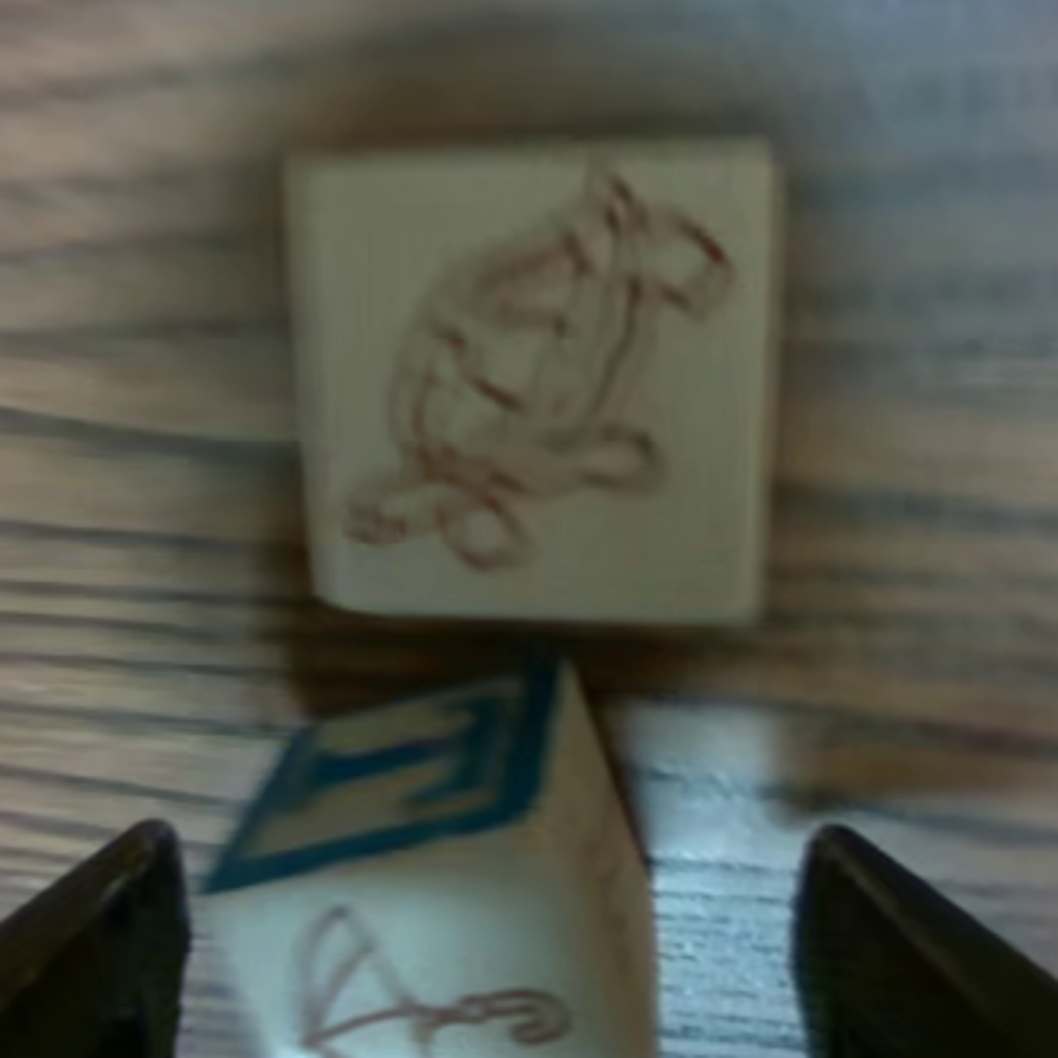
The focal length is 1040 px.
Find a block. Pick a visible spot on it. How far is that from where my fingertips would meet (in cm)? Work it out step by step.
Where the fingertips would meet: pixel (484, 881), depth ≈ 9.5 cm
Block: pixel (535, 282), depth ≈ 6.3 cm
Ahead = object depth − fingertip depth = 6.3 − 9.5 = -3.2 cm
Right of the fingertips ≈ 0.3 cm
Down from the fingertips ≈ -4.8 cm
Total distance = √(ahead² + right² + down²) = √((-3.2)² + 0.3² + (-4.8)²) = 5.8 cm
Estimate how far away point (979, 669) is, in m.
0.098
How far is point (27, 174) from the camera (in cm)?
9.7
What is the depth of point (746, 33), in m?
0.086
